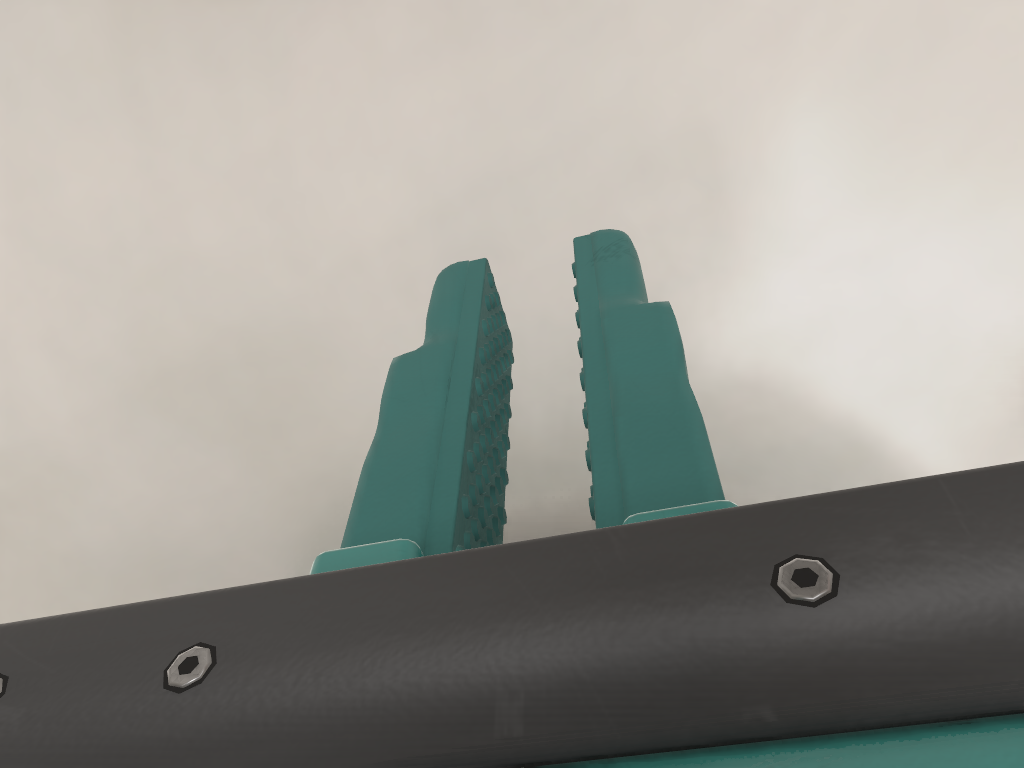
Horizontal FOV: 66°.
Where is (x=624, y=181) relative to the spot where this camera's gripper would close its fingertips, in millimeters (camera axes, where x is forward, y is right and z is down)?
(100, 30, -47)

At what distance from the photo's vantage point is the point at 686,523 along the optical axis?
0.065 meters

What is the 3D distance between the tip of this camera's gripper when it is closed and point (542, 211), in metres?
0.114

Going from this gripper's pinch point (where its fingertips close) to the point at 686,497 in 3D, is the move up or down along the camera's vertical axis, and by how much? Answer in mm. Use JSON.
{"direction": "down", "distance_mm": 30}

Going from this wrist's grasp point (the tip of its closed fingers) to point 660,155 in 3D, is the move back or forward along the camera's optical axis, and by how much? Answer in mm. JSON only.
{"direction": "forward", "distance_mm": 94}

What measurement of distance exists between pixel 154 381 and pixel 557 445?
160 mm

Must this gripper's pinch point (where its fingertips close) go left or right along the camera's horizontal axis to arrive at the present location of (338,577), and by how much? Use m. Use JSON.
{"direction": "left", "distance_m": 0.021}

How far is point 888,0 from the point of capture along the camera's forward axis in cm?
21.8

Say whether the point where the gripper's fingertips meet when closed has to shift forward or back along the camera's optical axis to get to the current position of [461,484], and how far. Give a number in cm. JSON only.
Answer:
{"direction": "back", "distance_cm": 5.4}

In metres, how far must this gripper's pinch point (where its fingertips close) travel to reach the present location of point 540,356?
0.141

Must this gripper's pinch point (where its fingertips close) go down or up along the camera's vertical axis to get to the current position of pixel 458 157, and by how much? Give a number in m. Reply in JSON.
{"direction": "up", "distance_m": 0.054}

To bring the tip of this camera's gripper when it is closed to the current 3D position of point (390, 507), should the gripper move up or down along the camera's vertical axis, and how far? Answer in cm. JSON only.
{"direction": "down", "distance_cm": 3.3}

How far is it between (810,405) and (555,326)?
10.5 centimetres

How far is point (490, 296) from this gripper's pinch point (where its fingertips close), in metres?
0.014

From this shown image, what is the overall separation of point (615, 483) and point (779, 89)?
0.187 meters

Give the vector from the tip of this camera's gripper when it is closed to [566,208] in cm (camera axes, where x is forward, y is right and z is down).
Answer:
(10.6, 1.2, -4.0)

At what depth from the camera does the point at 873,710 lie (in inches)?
1.93

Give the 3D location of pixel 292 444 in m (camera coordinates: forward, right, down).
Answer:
(0.322, -0.090, 0.025)

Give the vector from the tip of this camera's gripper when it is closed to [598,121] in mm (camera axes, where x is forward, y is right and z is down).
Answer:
(89, 21, -63)

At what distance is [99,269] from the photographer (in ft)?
0.908
